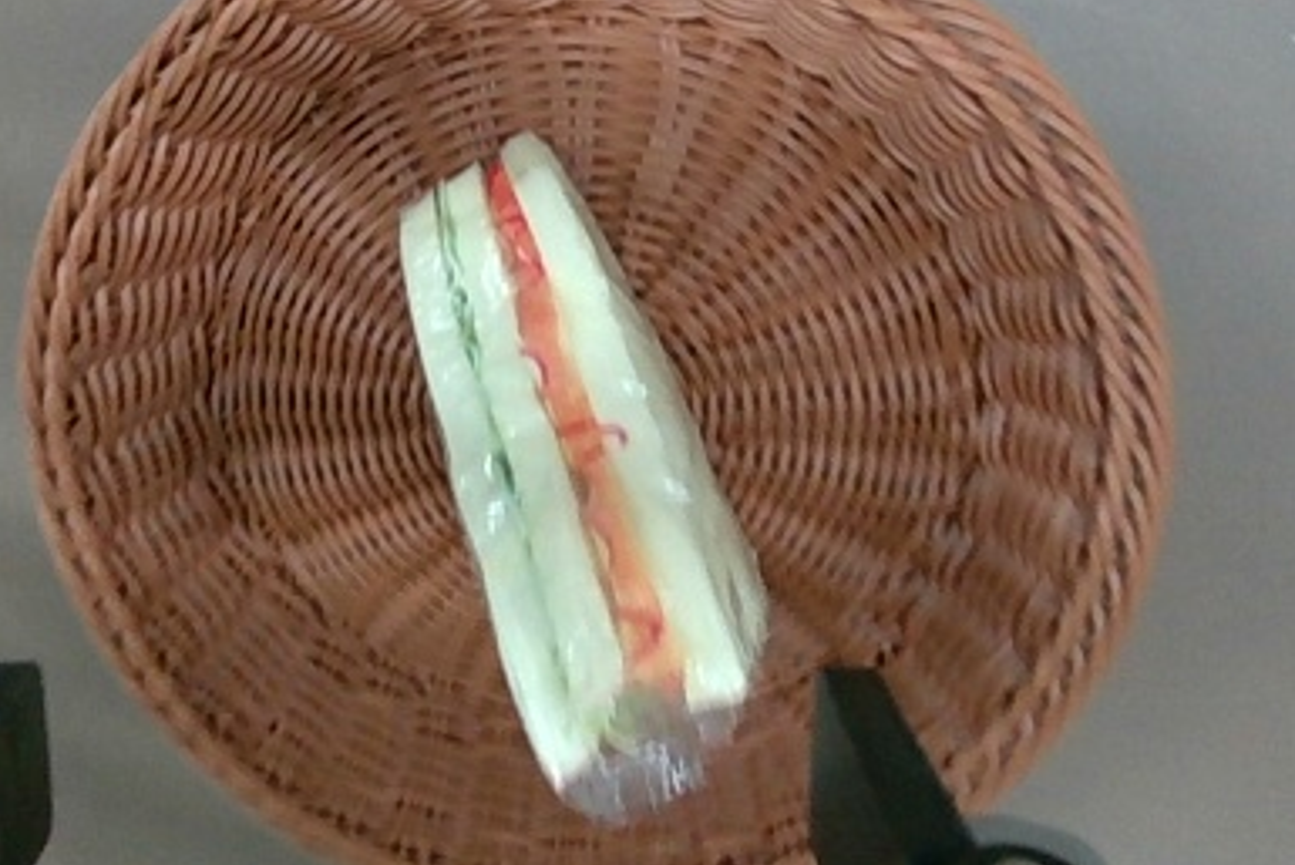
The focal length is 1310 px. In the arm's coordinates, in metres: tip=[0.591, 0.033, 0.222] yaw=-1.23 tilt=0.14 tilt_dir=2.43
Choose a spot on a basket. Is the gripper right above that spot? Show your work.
Basket: at (933, 284)
Spot straight below the gripper: (556, 350)
Gap right in the picture ≈ 0.096 m
Gap up in the picture ≈ 0.001 m
Picture right, in the arm's axes = (cos(yaw), sin(yaw)) = (cos(-1.23), sin(-1.23)) = (0.334, -0.942)
Picture up, in the arm's axes = (-sin(yaw), cos(yaw)) = (0.942, 0.334)
Move = gap right · picture right + gap up · picture up = 0.096 · (0.334, -0.942) + 0.001 · (0.942, 0.334) = (0.033, -0.090) m
New position = tip + move = (0.591, 0.033) + (0.033, -0.090) = (0.624, -0.057) m
Length of the move = √(0.033² + (-0.090)²) = 0.096 m
Lined up (within 0.02 m)? 0.096 ≥ 0.02, so no
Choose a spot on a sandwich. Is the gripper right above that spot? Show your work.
Sandwich: at (573, 472)
Spot straight below the gripper: (556, 350)
Gap right in the picture ≈ 0.006 m
Gap up in the picture ≈ -0.023 m
Picture right, in the arm's axes = (cos(yaw), sin(yaw)) = (cos(-1.23), sin(-1.23)) = (0.334, -0.942)
Picture up, in the arm's axes = (-sin(yaw), cos(yaw)) = (0.942, 0.334)
Move = gap right · picture right + gap up · picture up = 0.006 · (0.334, -0.942) + (-0.023) · (0.942, 0.334) = (-0.020, -0.013) m
New position = tip + move = (0.591, 0.033) + (-0.020, -0.013) = (0.571, 0.020) m
Length of the move = √((-0.020)² + (-0.013)²) = 0.024 m
Lined up (within 0.02 m)? 0.024 ≥ 0.02, so no
